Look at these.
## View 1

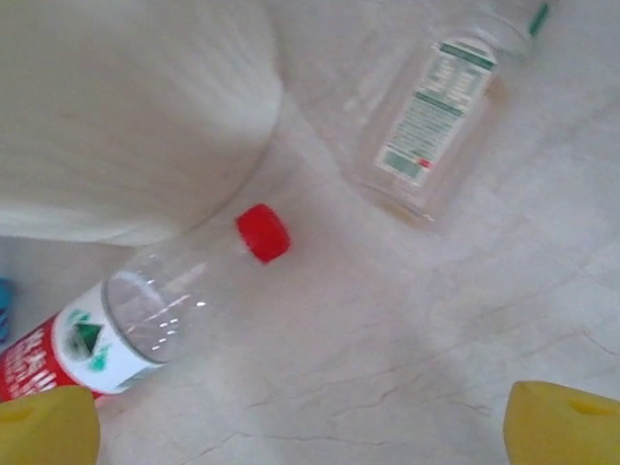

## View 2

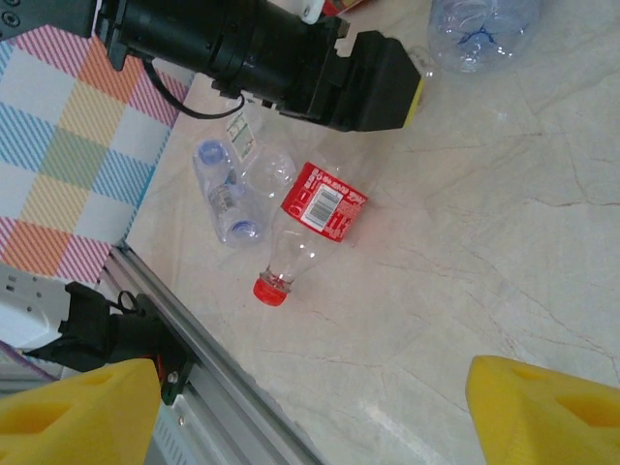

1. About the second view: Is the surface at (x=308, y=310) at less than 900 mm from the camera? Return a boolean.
true
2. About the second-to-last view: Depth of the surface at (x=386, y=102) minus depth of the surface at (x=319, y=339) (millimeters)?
-46 mm
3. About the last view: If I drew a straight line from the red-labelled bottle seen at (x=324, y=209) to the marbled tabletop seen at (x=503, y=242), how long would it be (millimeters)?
130 mm
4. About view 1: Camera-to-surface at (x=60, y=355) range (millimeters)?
294 mm
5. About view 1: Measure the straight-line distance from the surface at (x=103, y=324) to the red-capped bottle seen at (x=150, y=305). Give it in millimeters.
27 mm
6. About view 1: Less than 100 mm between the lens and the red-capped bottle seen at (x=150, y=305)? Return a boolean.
false
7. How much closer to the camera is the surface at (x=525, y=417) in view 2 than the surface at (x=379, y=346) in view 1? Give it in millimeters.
237 mm
